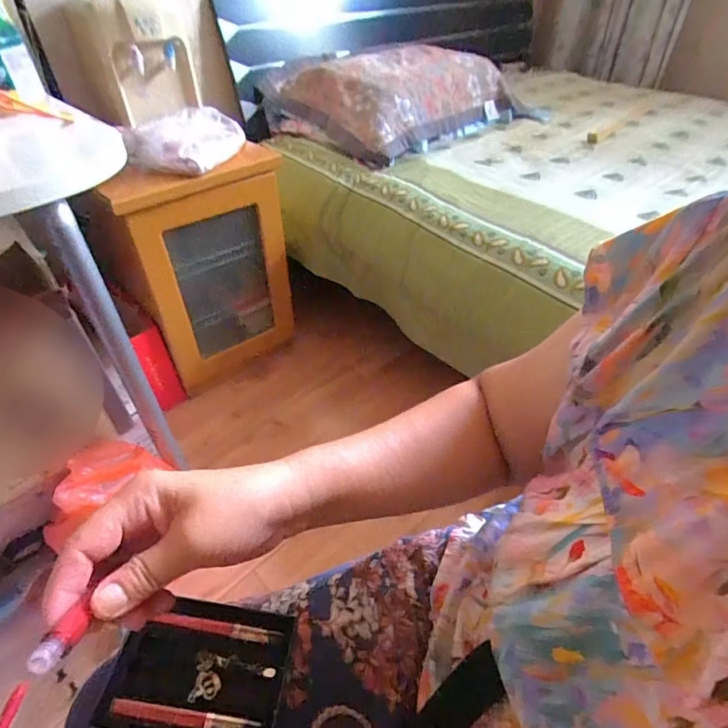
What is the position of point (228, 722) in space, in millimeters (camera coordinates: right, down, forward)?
(-92, 243, 310)

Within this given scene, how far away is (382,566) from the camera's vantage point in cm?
42.6

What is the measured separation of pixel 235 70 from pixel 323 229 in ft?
1.88

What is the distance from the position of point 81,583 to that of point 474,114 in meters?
1.49

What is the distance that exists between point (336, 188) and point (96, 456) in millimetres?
819

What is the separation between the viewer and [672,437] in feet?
0.71

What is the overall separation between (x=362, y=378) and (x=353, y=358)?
0.06 m

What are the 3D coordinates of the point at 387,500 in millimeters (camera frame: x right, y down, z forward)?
(17, 101, 338)

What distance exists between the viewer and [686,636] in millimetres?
198

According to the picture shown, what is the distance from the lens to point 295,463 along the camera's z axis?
29.7 centimetres

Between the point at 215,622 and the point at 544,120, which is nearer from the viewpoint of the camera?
the point at 215,622

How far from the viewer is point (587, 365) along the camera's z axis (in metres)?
0.27

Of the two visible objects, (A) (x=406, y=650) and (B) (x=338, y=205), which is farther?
(B) (x=338, y=205)

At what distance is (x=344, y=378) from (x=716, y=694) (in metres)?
1.14

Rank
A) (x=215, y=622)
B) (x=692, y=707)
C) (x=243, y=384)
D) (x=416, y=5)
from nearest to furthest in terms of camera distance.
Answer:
(x=692, y=707), (x=215, y=622), (x=243, y=384), (x=416, y=5)

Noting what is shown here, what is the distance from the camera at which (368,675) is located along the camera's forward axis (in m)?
0.35

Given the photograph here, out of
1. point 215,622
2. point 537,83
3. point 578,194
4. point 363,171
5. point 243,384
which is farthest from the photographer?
point 537,83

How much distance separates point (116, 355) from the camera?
740mm

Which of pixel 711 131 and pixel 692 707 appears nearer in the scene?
pixel 692 707

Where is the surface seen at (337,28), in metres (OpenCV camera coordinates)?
(-0.085, -1.072, 1.462)

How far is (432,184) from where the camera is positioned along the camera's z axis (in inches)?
43.39

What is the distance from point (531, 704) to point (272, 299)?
1107 mm

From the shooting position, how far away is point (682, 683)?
199 millimetres
